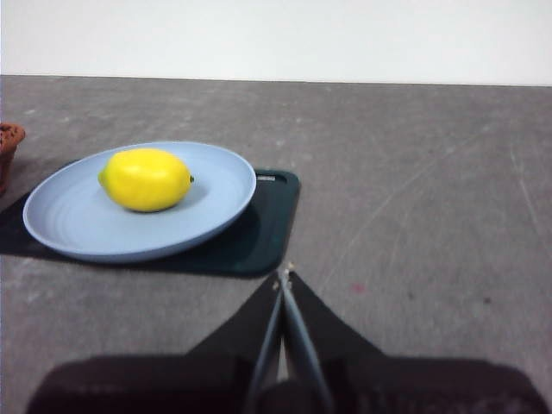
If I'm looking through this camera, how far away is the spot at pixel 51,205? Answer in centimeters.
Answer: Roughly 35.3 cm.
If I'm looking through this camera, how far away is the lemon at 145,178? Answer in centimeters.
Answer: Roughly 33.1 cm.
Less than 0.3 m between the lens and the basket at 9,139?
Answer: No.
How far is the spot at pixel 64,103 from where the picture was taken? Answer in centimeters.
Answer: Roughly 63.8 cm.
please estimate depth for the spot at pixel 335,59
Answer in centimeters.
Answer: Roughly 70.0 cm.
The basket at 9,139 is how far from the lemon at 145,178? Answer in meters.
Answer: Roughly 0.161 m.
